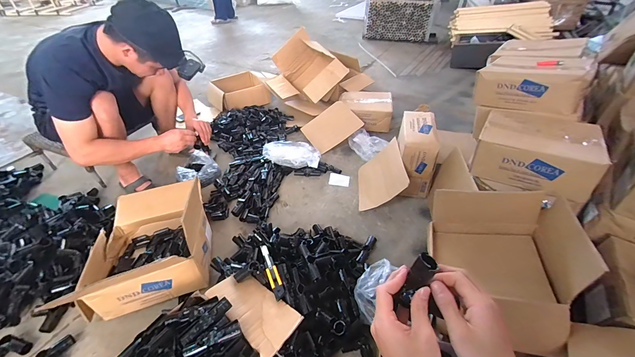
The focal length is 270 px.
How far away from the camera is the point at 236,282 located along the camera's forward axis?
31.57 inches

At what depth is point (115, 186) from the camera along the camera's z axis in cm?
135.3

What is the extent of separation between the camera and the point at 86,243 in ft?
3.279

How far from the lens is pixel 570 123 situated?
85.7 cm

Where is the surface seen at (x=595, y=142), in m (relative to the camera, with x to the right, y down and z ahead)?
(0.802, -0.105, 0.790)

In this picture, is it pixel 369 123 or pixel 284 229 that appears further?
pixel 369 123

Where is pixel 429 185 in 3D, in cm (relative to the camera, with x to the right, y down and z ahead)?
(49.5, 2.9, 121.0)

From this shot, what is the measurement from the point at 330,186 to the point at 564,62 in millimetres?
1004

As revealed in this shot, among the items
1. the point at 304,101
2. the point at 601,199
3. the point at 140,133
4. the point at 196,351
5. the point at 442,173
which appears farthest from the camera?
the point at 304,101

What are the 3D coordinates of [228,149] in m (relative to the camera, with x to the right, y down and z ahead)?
(-0.506, -0.164, 1.555)

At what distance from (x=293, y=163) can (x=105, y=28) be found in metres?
0.857

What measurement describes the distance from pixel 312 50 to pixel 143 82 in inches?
47.32

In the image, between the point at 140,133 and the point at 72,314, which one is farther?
the point at 140,133

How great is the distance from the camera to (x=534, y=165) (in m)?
0.809

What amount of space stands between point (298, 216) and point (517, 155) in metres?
0.814

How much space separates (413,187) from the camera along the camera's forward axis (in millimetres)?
1209

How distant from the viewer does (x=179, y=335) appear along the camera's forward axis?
0.682 m

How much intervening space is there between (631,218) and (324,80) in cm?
163.0

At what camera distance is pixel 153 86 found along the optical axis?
1243 millimetres

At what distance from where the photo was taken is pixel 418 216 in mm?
1183

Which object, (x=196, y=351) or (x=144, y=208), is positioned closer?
(x=196, y=351)

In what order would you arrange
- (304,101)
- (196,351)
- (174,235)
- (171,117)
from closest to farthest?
(196,351)
(174,235)
(171,117)
(304,101)

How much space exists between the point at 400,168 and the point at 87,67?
1191 mm
